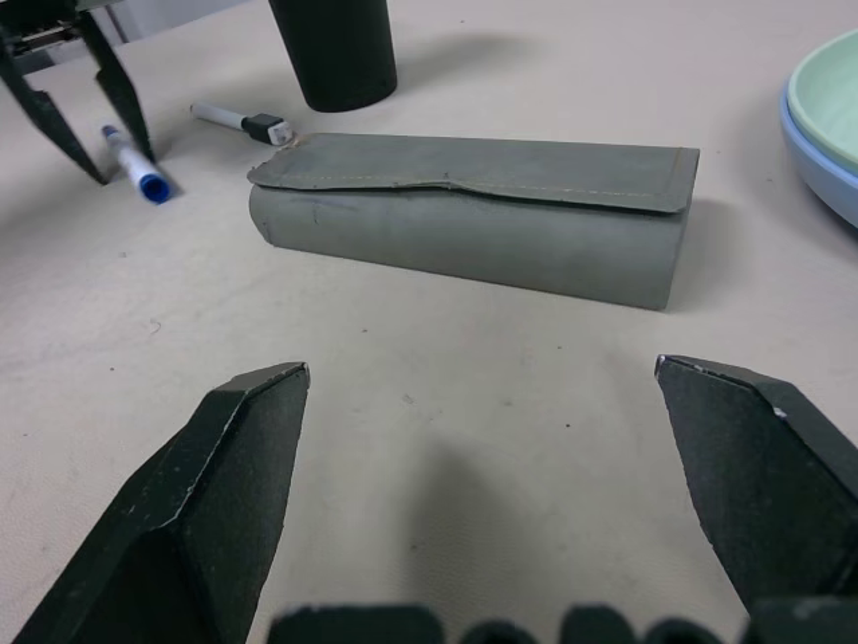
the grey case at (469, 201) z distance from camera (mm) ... 160
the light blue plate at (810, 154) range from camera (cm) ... 14.6
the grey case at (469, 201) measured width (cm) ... 4.7
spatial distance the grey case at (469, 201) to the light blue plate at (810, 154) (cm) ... 9.6
